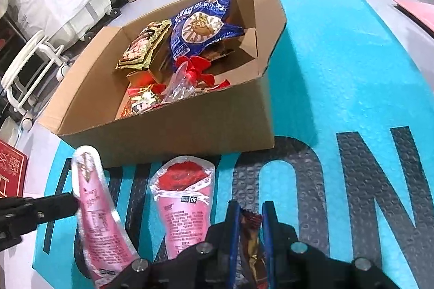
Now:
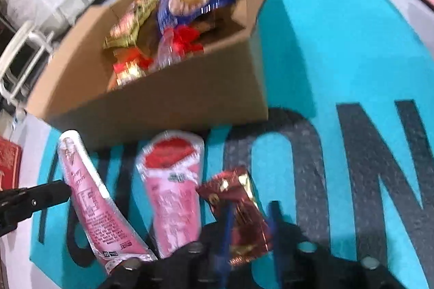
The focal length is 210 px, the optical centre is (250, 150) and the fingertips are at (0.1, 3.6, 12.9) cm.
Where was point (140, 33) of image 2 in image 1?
[153, 58]
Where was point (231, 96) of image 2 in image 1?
[241, 127]
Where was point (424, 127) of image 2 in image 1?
[418, 152]
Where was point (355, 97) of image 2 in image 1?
[353, 126]
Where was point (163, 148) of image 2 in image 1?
[176, 171]
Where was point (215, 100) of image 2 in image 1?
[227, 130]
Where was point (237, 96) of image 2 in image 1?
[247, 127]
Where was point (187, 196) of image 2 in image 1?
[198, 216]
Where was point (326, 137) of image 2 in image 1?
[327, 164]
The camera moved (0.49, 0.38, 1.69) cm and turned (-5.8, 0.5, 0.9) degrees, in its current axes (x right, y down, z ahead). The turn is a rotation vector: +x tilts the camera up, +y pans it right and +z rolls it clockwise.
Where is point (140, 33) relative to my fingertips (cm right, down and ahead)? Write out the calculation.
In image 1: (153, 58)
Lens distortion: too large to triangulate
Depth by eye ≈ 21.0 cm
Right of the camera ≈ -14.0 cm
Down from the camera ≈ -14.9 cm
Offset = (right, down, depth) − fingertips = (-14.0, -14.9, 21.0) − (0.1, 3.6, 12.9) = (-14.1, -18.5, 8.1) cm
Would the fingertips close on that exact spot? no
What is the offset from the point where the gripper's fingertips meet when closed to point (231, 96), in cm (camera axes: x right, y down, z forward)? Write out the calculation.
In image 1: (241, 127)
Lens distortion: small
With the camera's turn undone = (241, 127) rotated by (5.8, -0.5, -0.9) degrees = (238, 105)
Disparity in y = 105 − 96 = 9 px, too small to triangulate
Depth by eye ≈ 14.5 cm
Right of the camera ≈ -1.3 cm
Down from the camera ≈ -3.9 cm
Offset = (right, down, depth) − fingertips = (-1.3, -3.9, 14.5) − (0.1, 3.6, 12.9) = (-1.4, -7.5, 1.6) cm
Would the fingertips close on that exact spot? no
